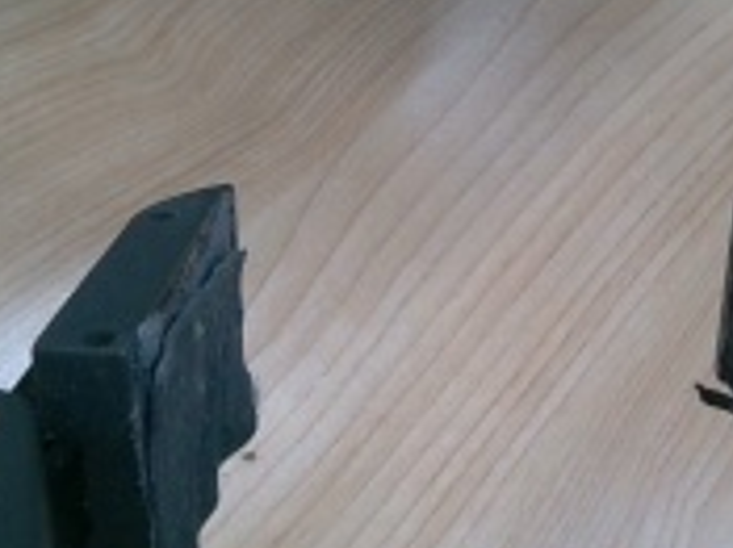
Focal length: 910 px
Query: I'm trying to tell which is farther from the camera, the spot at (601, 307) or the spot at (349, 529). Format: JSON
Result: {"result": "spot at (601, 307)"}
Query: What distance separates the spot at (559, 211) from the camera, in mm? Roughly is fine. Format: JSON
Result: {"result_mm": 230}
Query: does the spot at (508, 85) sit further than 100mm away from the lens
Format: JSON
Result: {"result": true}
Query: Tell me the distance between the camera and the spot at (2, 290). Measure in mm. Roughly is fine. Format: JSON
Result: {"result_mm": 184}
